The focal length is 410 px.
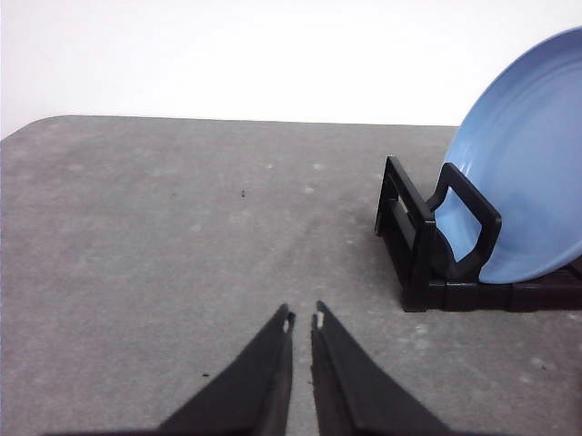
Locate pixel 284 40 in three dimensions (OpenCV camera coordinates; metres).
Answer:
(-0.030, -0.284, 0.663)

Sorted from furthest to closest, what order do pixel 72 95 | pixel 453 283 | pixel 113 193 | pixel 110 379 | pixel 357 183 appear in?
pixel 72 95 → pixel 357 183 → pixel 113 193 → pixel 453 283 → pixel 110 379

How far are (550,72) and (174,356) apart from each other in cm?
35.7

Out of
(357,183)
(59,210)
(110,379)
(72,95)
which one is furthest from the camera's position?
(72,95)

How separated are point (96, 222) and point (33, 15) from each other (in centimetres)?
45.0

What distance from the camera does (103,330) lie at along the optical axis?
283 millimetres

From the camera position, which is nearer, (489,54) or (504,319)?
(504,319)

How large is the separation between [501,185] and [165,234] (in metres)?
0.306

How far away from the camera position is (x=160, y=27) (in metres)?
0.650

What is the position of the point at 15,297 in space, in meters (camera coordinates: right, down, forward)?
(-0.213, 0.059, 0.307)

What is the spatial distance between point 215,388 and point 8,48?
794 millimetres

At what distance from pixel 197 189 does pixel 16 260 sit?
0.620 ft

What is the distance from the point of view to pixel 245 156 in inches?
22.51

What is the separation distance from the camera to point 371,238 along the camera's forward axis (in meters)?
0.402

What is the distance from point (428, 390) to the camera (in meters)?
0.253

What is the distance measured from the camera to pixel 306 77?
693 millimetres

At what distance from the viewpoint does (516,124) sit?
367 mm

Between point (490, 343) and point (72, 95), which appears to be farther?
point (72, 95)

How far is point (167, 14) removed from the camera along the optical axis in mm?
641

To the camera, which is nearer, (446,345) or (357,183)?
(446,345)

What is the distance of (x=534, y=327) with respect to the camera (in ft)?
0.999

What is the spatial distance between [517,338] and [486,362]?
39 mm

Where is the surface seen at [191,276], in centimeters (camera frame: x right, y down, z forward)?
(-9.1, 4.8, 33.8)
